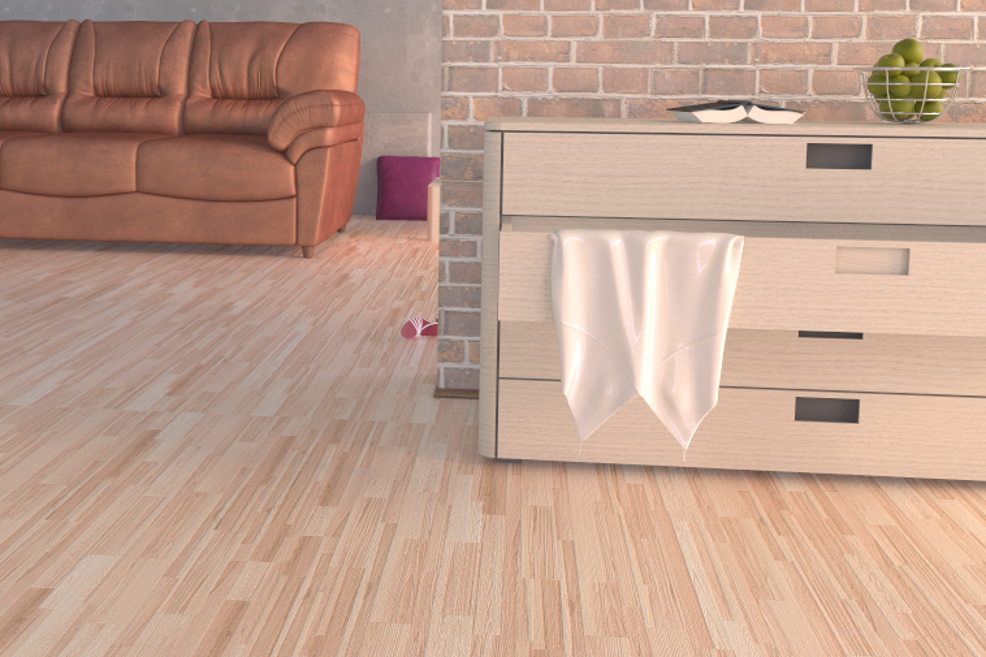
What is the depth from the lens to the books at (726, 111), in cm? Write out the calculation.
Edge pixels: (668, 110), (801, 112)
Physical size across the view ≈ 24.4 cm
Size in pixels = √((801 − 668)² + (112 − 110)²) = 133 px
Focal length ≈ 1150 px
Distance from the camera = focal length × physical size / size in pixels = 1150 × 24.4 / 133 = 211.0 cm
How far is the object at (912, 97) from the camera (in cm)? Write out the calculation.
Edge pixels: (860, 85), (961, 82)
Physical size across the view ≈ 18.7 cm
Size in pixels = √((961 − 860)² + (85 − 82)²) = 101 px
Distance from the camera = focal length × physical size / size in pixels = 1150 × 18.7 / 101 = 212.9 cm
